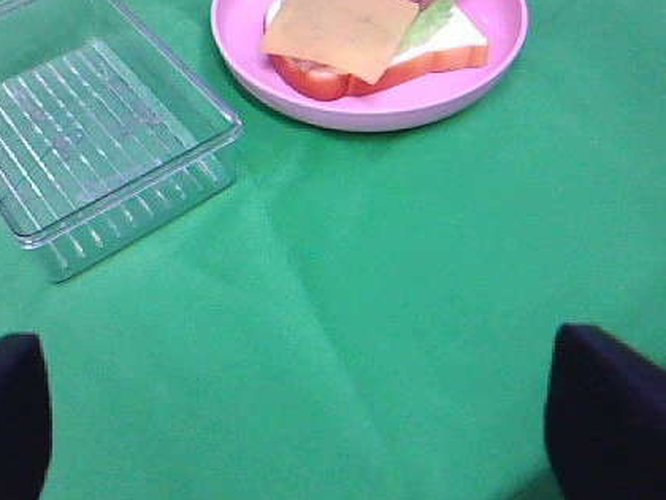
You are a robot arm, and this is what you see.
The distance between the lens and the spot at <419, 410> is 384 millimetres.
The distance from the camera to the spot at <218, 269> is 428 millimetres.
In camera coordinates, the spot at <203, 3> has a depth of 565 millimetres.
